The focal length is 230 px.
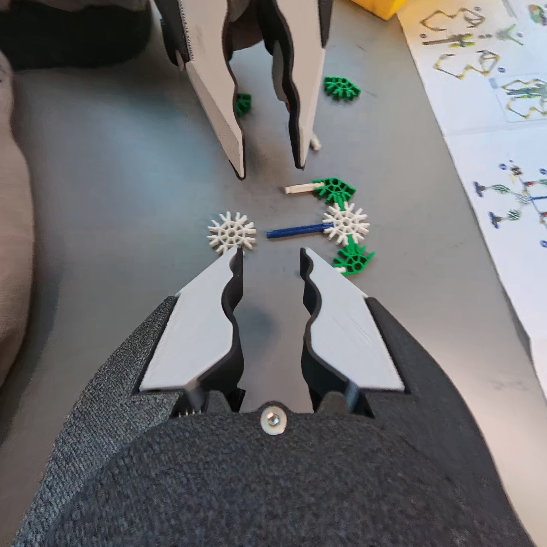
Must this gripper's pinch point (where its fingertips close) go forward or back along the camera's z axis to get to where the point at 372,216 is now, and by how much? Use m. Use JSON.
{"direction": "forward", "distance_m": 0.044}

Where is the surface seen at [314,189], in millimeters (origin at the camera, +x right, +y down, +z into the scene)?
(35, -71, 196)

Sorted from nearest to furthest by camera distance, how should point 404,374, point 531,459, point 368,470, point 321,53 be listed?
1. point 368,470
2. point 404,374
3. point 321,53
4. point 531,459

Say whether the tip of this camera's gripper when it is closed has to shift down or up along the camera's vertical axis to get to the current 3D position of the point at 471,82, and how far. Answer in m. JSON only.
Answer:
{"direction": "up", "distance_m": 0.182}

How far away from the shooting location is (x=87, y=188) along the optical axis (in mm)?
191

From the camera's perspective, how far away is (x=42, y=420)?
151 millimetres

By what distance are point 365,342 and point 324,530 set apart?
48 mm

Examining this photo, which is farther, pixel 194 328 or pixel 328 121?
pixel 328 121

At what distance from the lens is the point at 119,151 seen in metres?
0.20

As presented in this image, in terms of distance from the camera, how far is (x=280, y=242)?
0.616 feet

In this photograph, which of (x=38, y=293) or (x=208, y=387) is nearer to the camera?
(x=208, y=387)

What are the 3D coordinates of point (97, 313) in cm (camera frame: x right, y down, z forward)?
(-12.9, 2.9, 16.8)

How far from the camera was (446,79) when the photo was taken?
236 mm

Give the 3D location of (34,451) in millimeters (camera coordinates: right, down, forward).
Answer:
(-152, 114, 146)

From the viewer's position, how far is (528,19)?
0.846 feet

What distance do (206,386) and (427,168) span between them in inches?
9.90

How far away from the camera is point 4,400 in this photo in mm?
152

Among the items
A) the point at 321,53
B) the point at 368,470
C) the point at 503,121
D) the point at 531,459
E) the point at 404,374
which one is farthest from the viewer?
the point at 503,121

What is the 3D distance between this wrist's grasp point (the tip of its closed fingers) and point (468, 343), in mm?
164

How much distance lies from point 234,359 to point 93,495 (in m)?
0.04

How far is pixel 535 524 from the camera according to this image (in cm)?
14.8

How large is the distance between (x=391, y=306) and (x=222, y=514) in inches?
6.80

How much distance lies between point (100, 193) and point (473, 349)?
1.048ft

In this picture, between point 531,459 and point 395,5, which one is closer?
point 531,459

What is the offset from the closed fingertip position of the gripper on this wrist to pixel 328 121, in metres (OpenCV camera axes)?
(0.052, -0.130, 0.065)

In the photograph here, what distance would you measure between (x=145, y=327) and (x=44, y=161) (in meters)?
0.22

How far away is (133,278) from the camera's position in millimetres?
175
